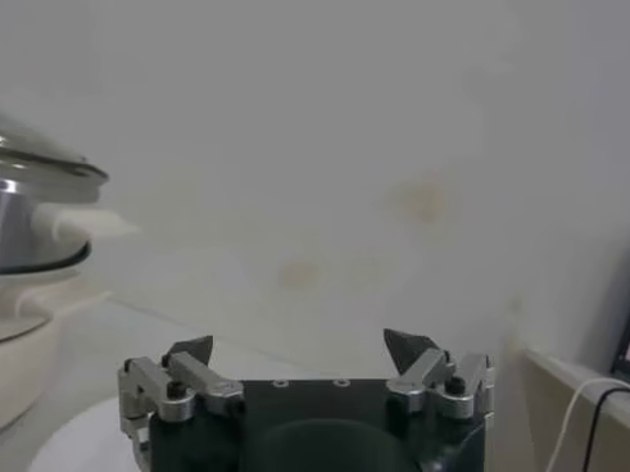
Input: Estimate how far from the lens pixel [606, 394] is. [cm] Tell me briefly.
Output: 53.7 cm from the camera.
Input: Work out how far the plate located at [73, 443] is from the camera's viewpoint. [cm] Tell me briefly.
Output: About 31.7 cm from the camera.
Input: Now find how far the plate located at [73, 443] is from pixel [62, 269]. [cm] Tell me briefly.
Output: ~13.8 cm
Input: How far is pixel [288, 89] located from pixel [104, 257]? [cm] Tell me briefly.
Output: Approximately 38.4 cm.
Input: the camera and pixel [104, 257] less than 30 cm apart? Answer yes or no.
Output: No
